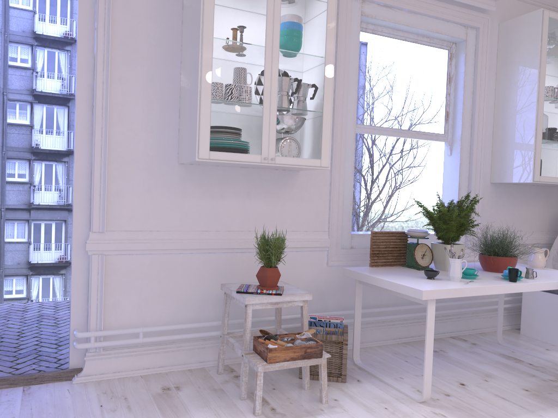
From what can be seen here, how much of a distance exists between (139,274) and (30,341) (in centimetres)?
114

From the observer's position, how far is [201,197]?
2.96 meters

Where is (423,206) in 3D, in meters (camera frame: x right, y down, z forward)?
(0.95, -0.02, 3.16)

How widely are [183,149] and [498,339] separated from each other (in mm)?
2740

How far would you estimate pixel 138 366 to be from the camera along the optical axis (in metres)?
2.82

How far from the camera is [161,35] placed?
2813mm

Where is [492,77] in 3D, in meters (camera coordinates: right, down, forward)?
(1.75, -1.08, 3.97)

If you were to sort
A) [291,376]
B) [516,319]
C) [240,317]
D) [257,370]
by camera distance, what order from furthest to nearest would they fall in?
[516,319] > [240,317] > [291,376] > [257,370]

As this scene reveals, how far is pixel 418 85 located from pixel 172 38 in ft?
6.56

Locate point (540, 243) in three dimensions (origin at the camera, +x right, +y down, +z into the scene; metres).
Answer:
(2.33, 0.30, 4.30)

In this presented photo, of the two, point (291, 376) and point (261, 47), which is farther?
point (291, 376)

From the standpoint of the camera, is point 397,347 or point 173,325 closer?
point 173,325

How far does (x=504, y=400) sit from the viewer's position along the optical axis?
104 inches

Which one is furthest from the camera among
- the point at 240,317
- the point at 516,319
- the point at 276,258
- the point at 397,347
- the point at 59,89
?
the point at 59,89

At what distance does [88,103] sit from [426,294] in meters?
2.10

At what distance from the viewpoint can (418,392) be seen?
2699 mm

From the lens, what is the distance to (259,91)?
8.75 feet

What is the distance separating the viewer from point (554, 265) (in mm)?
4173

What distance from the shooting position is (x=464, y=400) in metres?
2.61

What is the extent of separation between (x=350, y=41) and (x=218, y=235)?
166 centimetres

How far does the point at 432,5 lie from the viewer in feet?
12.0

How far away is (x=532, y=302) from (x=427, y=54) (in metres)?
2.16

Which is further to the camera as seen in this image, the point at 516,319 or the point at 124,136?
the point at 516,319
